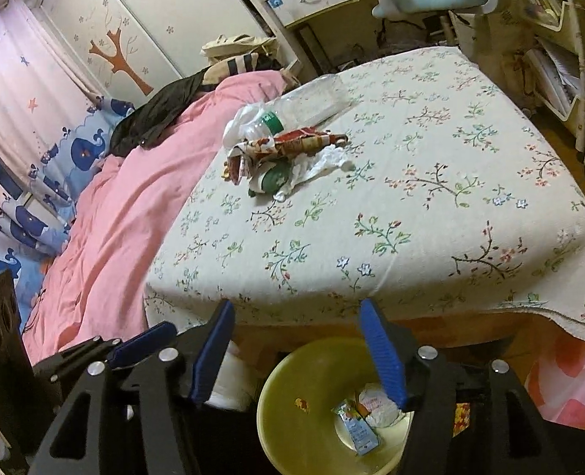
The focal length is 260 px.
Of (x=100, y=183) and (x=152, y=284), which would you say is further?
(x=100, y=183)

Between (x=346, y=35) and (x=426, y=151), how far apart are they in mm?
1703

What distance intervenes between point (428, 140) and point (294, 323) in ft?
0.74

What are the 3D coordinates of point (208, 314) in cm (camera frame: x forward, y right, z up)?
(30.1, -10.4, -9.5)

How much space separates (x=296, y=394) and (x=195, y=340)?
362 mm

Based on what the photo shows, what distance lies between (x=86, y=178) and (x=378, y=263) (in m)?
1.69

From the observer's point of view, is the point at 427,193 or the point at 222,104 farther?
the point at 222,104

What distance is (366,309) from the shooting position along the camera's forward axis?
11.0 centimetres

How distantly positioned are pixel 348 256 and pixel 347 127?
207 mm

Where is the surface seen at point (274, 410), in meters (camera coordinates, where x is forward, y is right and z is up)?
(0.323, -0.027, -0.255)

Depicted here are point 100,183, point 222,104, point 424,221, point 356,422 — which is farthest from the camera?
point 100,183

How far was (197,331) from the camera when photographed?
89 mm

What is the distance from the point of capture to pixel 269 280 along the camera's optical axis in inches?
8.39

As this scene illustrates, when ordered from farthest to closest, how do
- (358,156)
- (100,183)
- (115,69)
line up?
(115,69)
(100,183)
(358,156)

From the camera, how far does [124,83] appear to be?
1265 mm

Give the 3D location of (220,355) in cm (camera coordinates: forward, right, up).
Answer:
(8.8, -2.7, -4.4)

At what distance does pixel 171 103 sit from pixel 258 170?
837 mm

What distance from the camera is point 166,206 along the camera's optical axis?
421 millimetres

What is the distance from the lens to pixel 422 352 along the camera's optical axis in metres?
0.07

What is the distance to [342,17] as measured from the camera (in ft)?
4.02

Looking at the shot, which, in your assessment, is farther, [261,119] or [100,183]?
[100,183]

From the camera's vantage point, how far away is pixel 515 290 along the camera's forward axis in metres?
0.14

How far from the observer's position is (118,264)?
346mm
